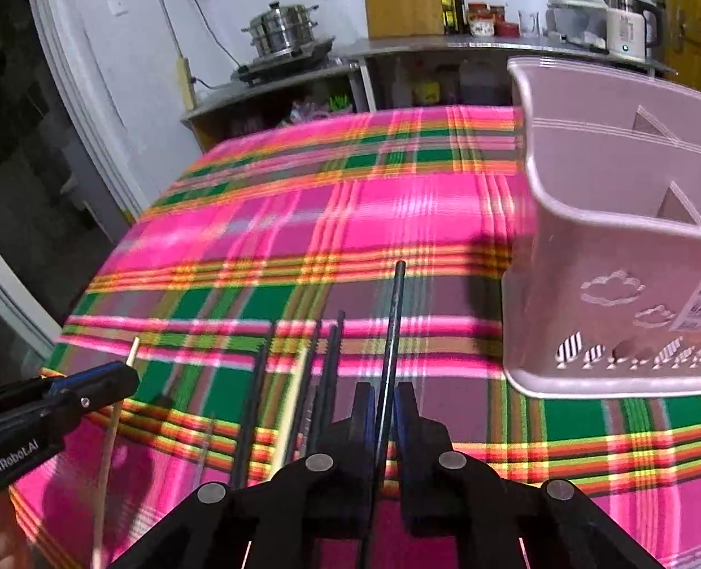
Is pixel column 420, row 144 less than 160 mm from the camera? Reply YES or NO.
NO
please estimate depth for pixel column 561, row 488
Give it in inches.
~2.3 in
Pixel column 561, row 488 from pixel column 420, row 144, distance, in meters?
~0.383 m
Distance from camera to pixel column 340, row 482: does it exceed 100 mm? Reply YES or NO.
NO
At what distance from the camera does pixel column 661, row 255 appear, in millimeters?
~80 mm
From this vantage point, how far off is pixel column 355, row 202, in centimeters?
~31.5 cm
